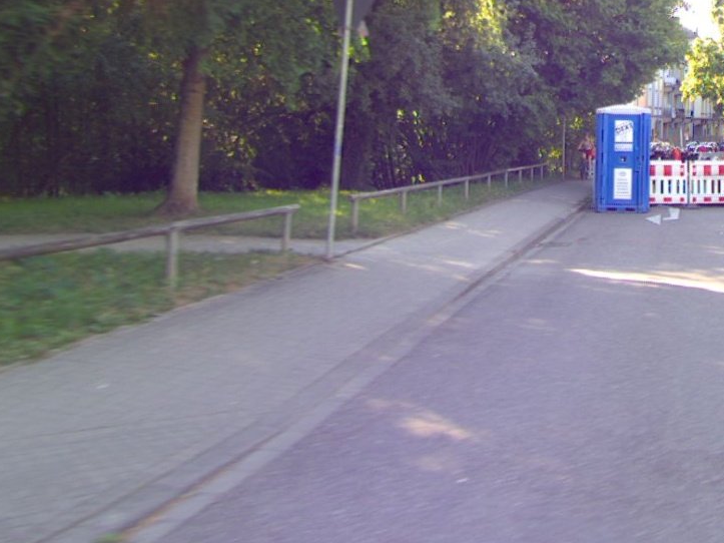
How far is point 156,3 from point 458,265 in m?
4.17

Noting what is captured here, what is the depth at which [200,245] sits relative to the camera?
41.1 ft

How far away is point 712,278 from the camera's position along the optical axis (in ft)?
33.5

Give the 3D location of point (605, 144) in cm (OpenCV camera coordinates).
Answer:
(528, -261, 2108)

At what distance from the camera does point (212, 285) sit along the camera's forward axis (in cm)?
917

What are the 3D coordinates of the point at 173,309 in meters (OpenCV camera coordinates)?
(-1.42, 0.26, 8.22)

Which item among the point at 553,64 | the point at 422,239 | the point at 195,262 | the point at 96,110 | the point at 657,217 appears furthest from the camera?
the point at 553,64

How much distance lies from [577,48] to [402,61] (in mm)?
9634

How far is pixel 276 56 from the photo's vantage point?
45.9ft

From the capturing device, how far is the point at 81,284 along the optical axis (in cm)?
844

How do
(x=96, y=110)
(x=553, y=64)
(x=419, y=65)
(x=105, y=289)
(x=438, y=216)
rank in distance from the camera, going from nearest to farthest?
(x=105, y=289)
(x=438, y=216)
(x=419, y=65)
(x=96, y=110)
(x=553, y=64)

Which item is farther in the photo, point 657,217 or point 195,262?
point 657,217

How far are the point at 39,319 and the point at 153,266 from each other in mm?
2349

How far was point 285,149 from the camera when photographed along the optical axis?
33664mm

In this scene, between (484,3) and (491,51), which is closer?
(491,51)

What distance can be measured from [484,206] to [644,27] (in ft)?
39.7

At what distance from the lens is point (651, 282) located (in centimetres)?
1008

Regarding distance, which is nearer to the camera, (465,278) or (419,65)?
(465,278)

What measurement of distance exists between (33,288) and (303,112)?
839 inches

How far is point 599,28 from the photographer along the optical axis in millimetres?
31957

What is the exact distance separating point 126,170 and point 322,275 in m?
20.9

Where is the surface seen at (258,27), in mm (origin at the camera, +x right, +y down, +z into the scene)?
(-1396, -3231, 13867)

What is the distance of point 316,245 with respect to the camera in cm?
1254
